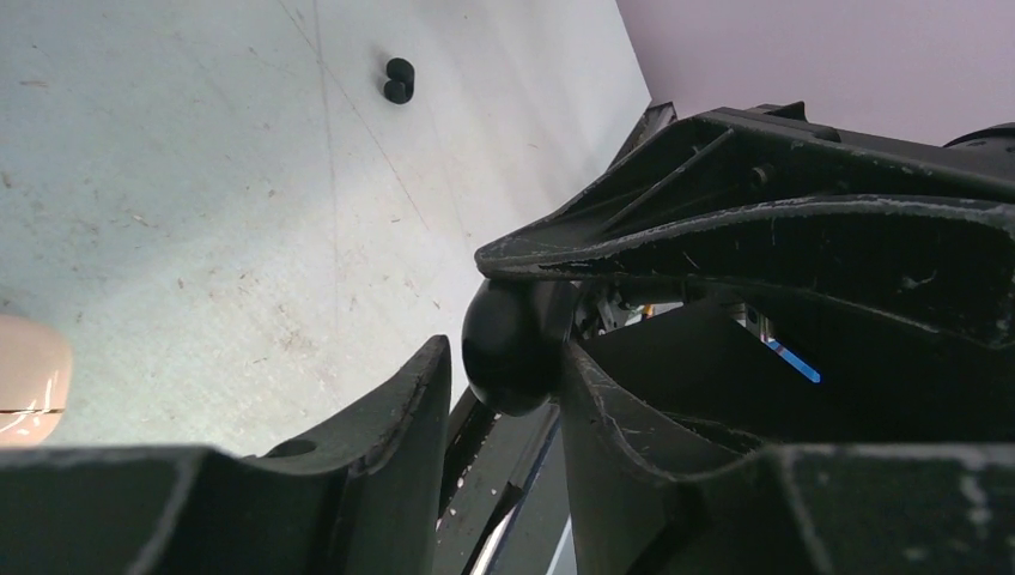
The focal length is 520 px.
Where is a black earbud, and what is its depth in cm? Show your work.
Position in the image: (400, 86)
Endpoints: (399, 58), (399, 103)
Span in pixels = 103 − 58 = 45 px
True span ≈ 2.6 cm
Depth = focal length × true span / span in pixels = 520 × 2.6 / 45 = 30.0 cm
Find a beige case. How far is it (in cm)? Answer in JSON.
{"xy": [32, 344], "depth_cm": 16.1}
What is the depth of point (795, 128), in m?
0.121
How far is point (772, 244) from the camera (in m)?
0.103
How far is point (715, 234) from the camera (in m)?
0.110
